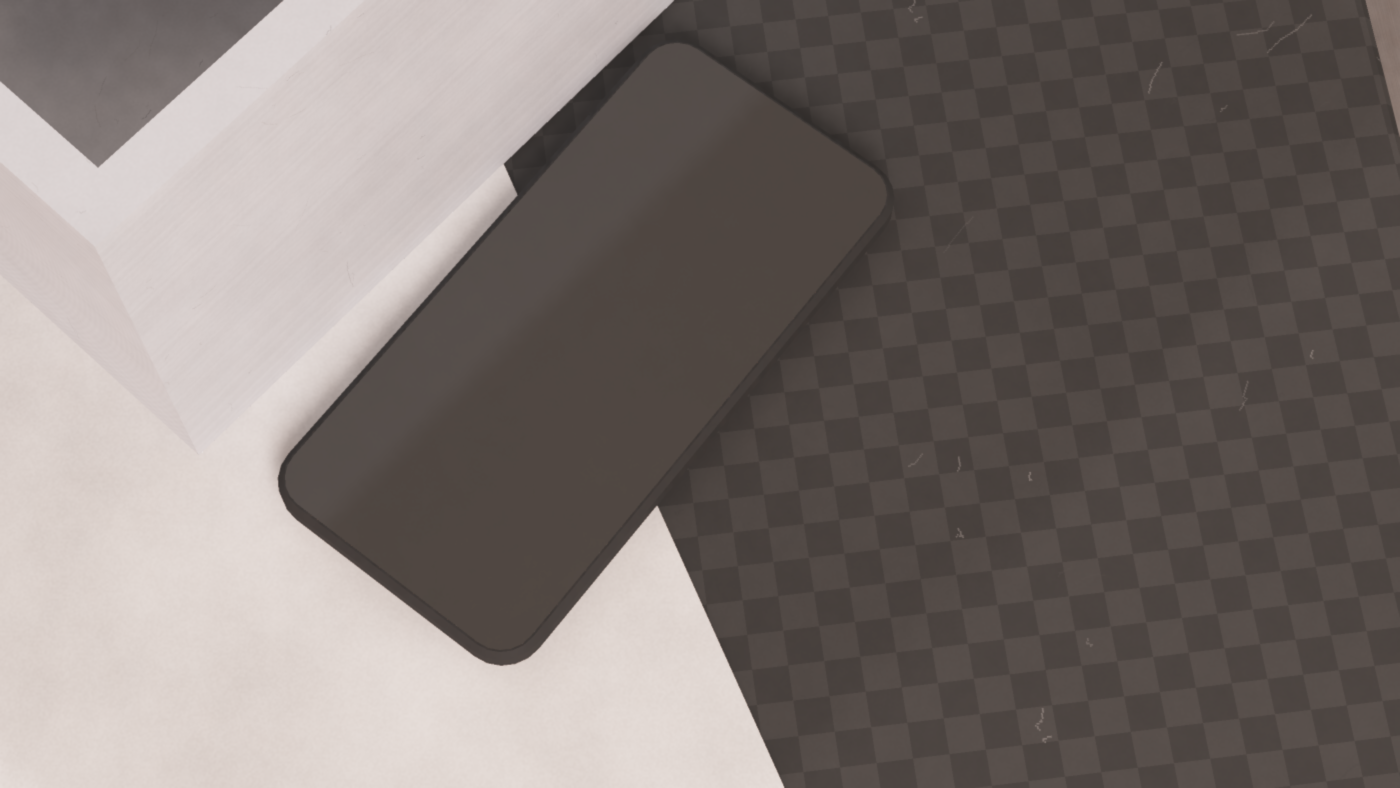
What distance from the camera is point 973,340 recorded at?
0.642 metres

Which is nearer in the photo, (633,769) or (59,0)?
(633,769)

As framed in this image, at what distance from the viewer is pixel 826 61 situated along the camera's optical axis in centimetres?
67.0

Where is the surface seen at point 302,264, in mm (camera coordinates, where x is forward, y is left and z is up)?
(602, 92, 30)

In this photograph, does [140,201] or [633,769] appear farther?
[633,769]

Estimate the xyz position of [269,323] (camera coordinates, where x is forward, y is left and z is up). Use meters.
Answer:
(0.609, 0.101, 0.017)

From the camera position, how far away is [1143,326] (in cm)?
64.3

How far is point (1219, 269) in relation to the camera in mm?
649

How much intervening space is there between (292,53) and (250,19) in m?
0.142

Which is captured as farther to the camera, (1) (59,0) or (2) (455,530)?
(1) (59,0)

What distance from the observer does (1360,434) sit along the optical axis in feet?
2.078

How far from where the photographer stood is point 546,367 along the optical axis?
0.628m

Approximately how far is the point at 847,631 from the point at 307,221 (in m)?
0.158

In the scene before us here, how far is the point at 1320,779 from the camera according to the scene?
0.602 m

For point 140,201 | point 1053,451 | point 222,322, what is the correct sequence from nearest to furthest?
point 140,201 < point 222,322 < point 1053,451

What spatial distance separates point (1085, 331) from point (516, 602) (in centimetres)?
15.6

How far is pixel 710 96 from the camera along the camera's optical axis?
65.6cm

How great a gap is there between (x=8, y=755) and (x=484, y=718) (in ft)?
0.361

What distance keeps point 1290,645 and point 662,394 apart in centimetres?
16.0

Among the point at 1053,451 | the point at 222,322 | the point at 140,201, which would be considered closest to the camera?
the point at 140,201

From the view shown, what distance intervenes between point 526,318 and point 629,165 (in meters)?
0.048

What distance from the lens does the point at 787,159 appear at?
2.131ft

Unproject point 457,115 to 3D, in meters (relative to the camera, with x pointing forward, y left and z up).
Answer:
(0.615, 0.057, 0.066)
